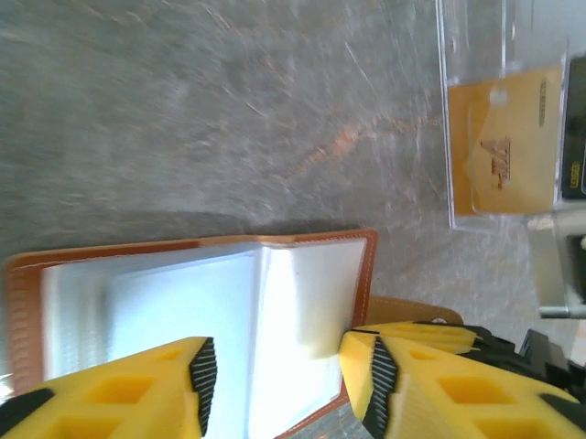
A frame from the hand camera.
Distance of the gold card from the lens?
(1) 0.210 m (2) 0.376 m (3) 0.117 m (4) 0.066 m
(1) 0.210 m
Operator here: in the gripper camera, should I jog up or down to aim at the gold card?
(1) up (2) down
(1) up
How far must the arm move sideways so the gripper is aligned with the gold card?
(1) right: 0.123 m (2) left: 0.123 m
(1) right: 0.123 m
